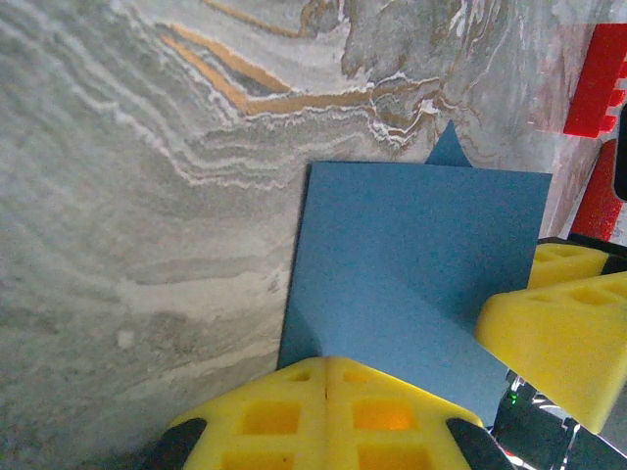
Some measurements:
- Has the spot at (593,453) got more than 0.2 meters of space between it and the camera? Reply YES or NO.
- YES
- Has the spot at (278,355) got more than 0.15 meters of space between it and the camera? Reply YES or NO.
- NO
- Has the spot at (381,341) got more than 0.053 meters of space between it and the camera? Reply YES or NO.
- YES
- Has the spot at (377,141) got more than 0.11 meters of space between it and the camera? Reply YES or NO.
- NO
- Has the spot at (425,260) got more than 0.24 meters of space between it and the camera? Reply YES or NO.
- NO
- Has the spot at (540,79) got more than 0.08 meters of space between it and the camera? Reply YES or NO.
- YES
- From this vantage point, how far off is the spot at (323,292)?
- Looks like 0.08 meters.
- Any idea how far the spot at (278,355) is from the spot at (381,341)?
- It comes to 0.04 meters.
